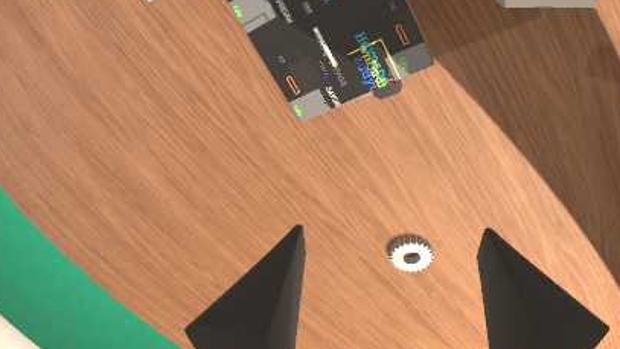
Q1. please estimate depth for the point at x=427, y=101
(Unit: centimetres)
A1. 22.8 cm from the camera.

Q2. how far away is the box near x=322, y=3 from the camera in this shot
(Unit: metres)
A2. About 0.152 m from the camera.

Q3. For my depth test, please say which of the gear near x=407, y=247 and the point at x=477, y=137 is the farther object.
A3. I think the gear near x=407, y=247.

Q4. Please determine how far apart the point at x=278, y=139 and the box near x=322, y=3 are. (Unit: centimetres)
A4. About 12.2 cm.

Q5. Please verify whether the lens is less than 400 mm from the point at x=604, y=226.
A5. yes

